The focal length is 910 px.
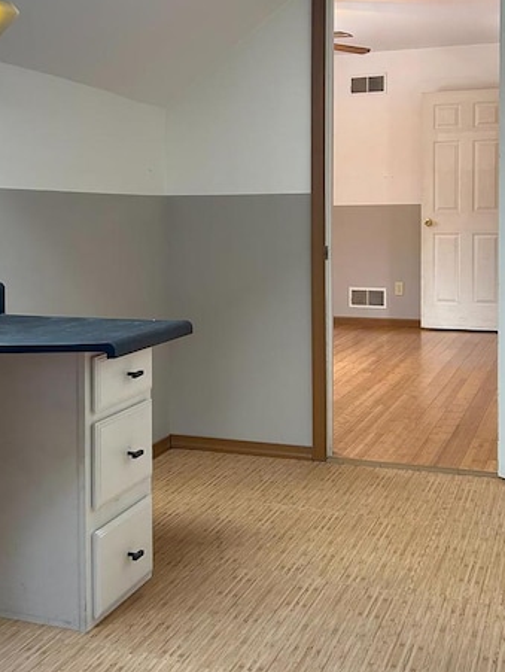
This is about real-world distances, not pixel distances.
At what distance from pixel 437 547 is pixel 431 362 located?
3518 mm

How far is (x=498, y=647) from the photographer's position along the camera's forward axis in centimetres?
238

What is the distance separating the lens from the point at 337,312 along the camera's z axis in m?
8.52

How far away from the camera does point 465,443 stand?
4.31m

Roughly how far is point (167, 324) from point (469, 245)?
228 inches

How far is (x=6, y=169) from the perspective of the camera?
2.86m

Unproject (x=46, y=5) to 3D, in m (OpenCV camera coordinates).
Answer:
(-0.63, -1.01, 2.69)

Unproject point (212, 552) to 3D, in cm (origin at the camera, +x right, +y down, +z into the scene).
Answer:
(-13, 68, 299)

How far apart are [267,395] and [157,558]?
128cm

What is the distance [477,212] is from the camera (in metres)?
7.83

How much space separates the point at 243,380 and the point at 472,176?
177 inches

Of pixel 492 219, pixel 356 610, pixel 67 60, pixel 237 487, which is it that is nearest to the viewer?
pixel 356 610

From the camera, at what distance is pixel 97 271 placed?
350 centimetres

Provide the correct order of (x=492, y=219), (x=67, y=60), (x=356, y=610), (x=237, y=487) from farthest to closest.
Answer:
(x=492, y=219) → (x=237, y=487) → (x=67, y=60) → (x=356, y=610)

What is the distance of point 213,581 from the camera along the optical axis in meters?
2.76

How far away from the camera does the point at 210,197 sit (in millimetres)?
4048

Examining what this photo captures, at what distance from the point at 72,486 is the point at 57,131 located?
1.37 m

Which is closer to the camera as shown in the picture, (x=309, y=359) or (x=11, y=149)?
(x=11, y=149)

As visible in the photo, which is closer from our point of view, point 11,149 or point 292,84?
point 11,149

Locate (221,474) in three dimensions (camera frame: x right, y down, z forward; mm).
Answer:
(-132, 568, 3849)

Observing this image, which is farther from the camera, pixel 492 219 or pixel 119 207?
pixel 492 219

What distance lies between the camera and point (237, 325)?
4079mm

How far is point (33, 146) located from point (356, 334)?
17.1 ft
